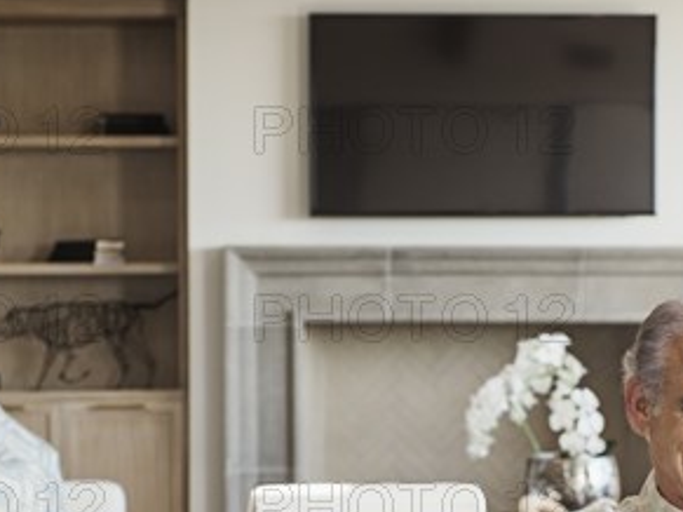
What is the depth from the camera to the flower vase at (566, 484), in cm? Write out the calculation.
Edge pixels: (524, 480), (620, 482)
True size parallel to the image plane ≈ 22.8 cm
Size in pixels = √((620 − 524)² + (482 − 480)²) = 96 px
Focal length ≈ 2230 px
Depth = focal length × true size / size in pixels = 2230 × 22.8 / 96 = 529.6 cm
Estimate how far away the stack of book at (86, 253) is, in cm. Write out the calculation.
Edge pixels: (47, 253), (125, 252)
True size parallel to the image plane ≈ 28.0 cm
Size in pixels = √((125 − 47)² + (253 − 252)²) = 78 px
Depth = focal length × true size / size in pixels = 2230 × 28.0 / 78 = 800.5 cm
